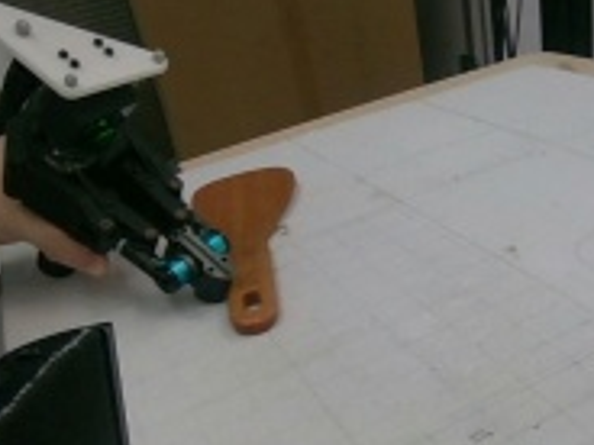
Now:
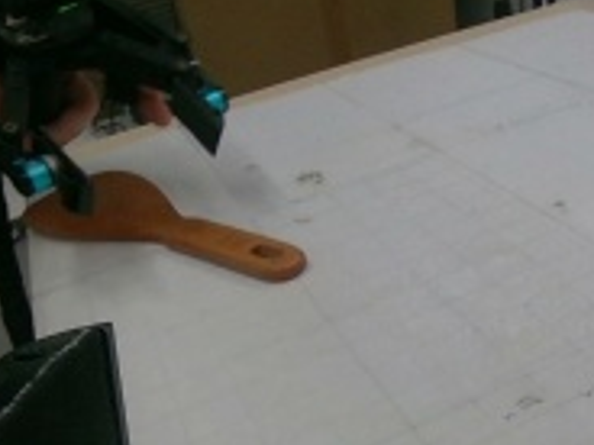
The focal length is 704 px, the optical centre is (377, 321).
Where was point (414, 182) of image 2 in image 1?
[376, 231]
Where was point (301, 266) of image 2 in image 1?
[268, 315]
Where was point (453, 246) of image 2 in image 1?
[412, 291]
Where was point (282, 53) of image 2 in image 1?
[255, 109]
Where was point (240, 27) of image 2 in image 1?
[213, 85]
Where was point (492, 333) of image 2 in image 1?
[447, 372]
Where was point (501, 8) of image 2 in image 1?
[466, 61]
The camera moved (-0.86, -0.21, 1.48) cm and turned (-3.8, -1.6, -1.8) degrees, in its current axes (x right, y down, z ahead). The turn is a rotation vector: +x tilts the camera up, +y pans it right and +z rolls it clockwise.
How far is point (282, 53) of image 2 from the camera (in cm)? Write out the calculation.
Same point in image 1: (255, 109)
Lens distortion: small
Corrected for the turn = (255, 109) rotated by (3.8, 1.6, 1.8) degrees = (280, 54)
Parallax in x = 280 - 282 = -2 px, too small to triangulate
Estimated depth ≈ 191.7 cm
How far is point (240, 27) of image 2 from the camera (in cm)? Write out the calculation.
Same point in image 1: (213, 85)
Lens distortion: small
Corrected for the turn = (213, 85) rotated by (3.8, 1.6, 1.8) degrees = (238, 29)
Parallax in x = 238 - 240 = -2 px, too small to triangulate
Estimated depth ≈ 184.4 cm
